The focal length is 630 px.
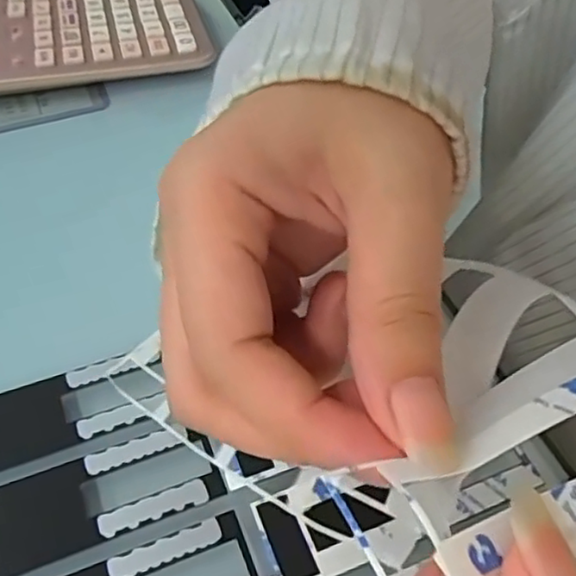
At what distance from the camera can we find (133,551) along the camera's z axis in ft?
0.604

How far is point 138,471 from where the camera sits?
199 mm

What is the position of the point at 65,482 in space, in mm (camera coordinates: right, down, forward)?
(-69, 60, 195)

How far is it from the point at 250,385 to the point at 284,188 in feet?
0.146

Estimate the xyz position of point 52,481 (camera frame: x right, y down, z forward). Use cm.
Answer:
(-7.3, 6.0, 19.5)

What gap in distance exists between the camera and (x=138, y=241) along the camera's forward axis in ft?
1.072

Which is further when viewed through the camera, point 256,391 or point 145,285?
point 145,285

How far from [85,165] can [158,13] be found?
10.9cm

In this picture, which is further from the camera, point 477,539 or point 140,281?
point 140,281

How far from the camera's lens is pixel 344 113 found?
14.1 cm

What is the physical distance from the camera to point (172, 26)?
34.5 cm

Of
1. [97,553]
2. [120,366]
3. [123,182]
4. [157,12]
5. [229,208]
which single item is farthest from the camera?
[157,12]

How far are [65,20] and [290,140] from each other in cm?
26.7

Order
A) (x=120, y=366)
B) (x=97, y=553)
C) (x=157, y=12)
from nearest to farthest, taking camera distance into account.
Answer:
(x=97, y=553), (x=120, y=366), (x=157, y=12)

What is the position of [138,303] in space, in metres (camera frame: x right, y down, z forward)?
(-0.080, 0.008, 0.332)

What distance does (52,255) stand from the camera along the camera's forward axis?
0.315 m

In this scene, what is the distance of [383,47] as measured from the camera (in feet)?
0.485

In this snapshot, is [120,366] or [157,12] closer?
[120,366]

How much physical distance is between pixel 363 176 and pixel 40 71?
0.246m

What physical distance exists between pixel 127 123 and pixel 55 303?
101mm

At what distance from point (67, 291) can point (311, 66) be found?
21.8 cm

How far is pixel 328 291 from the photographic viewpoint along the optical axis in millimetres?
167

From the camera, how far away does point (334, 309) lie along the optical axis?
16.5cm
